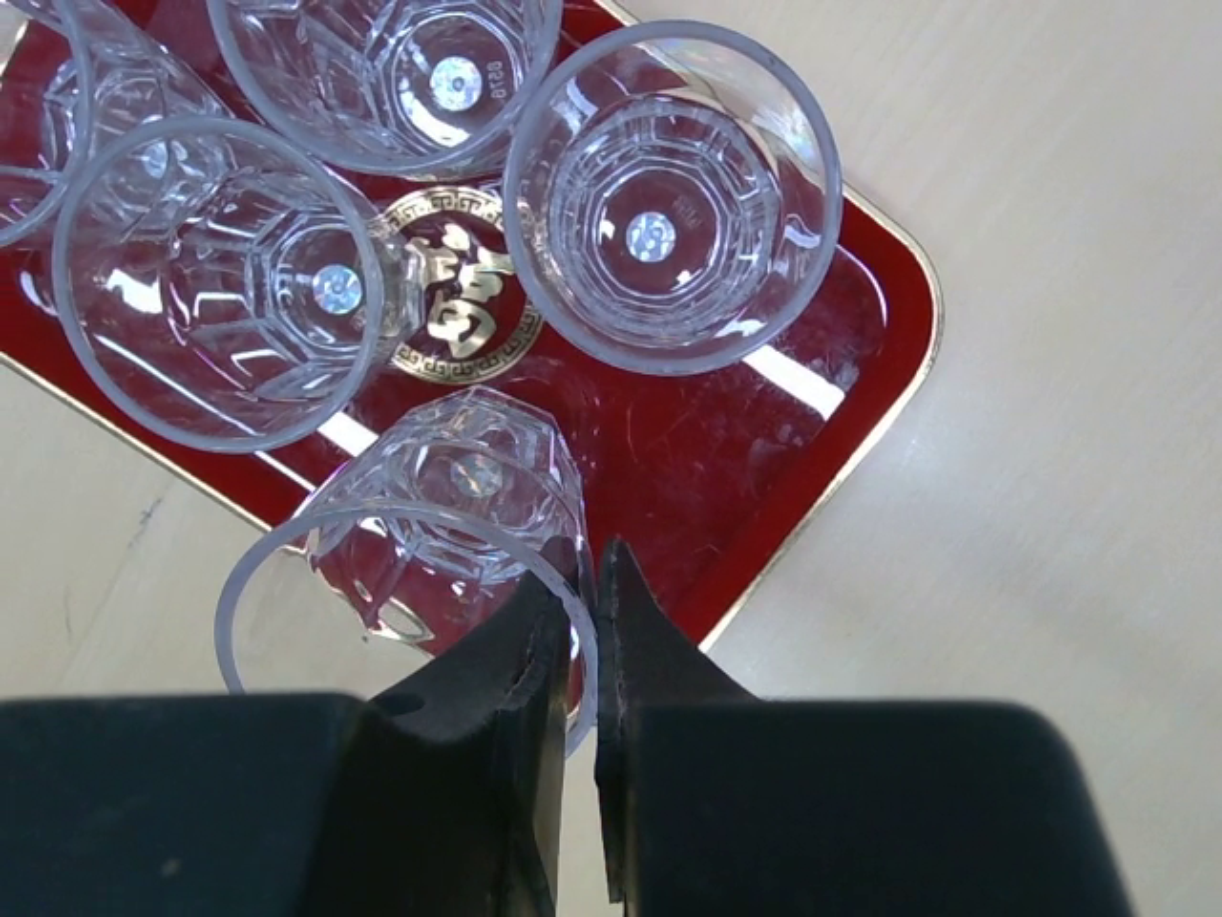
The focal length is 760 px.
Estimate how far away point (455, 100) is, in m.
0.197
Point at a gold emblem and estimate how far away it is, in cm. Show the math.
Position in the image: (482, 329)
Endpoints: (447, 188), (472, 383)
Apparent size = sqrt((472 - 447)^2 + (383 - 188)^2) = 197 px
Real size: about 5.4 cm
Depth = focal length * real size / apparent size = 760 * 5.4 / 197 = 20.8 cm
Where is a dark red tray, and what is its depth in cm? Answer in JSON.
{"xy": [707, 469], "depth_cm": 22.4}
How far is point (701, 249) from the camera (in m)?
0.204
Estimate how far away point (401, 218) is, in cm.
20.9
